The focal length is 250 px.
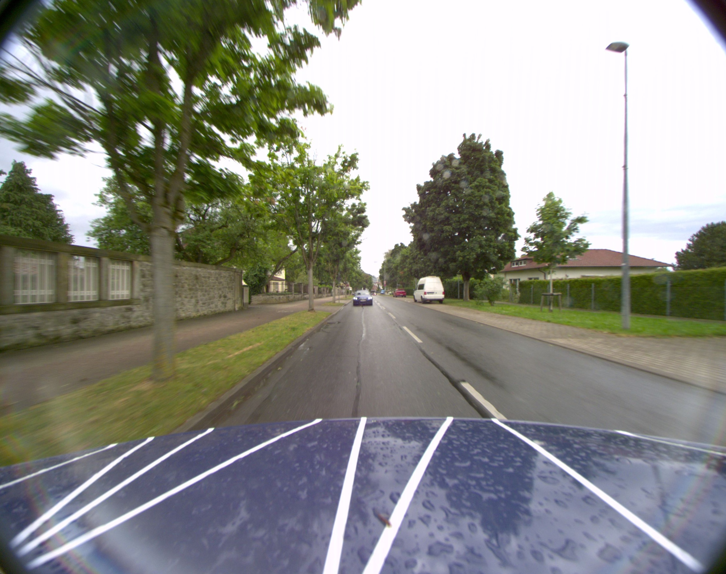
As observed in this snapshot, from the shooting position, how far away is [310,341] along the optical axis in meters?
8.36

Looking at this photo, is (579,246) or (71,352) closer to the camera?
(71,352)

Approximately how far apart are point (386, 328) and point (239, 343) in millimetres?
5372

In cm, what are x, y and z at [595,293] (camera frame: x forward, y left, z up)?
(1498, -1355, -18)

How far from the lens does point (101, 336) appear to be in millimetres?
7139

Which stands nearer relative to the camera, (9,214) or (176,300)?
(176,300)

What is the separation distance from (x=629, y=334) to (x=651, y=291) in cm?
756

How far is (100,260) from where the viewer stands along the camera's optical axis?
23.3ft

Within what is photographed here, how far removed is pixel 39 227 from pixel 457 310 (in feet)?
161

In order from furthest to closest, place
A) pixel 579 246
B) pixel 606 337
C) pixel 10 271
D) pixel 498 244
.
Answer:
pixel 498 244 → pixel 579 246 → pixel 606 337 → pixel 10 271

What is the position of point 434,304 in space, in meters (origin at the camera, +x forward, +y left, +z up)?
(21.94, -5.99, -1.24)

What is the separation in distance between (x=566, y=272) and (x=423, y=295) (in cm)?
1914

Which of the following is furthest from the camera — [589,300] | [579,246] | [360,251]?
[360,251]

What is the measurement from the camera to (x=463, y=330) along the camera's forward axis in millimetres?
9225

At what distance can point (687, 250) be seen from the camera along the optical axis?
40.2 meters

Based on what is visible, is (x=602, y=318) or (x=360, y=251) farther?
(x=360, y=251)

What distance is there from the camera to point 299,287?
3002 centimetres

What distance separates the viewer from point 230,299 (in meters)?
14.0

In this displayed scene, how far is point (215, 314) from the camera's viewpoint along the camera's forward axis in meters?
12.6

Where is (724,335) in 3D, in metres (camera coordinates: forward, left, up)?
(7.08, -9.99, -1.26)

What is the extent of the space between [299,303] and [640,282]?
74.3ft

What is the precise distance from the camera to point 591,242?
1235 cm

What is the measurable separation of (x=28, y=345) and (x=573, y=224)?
18391 mm
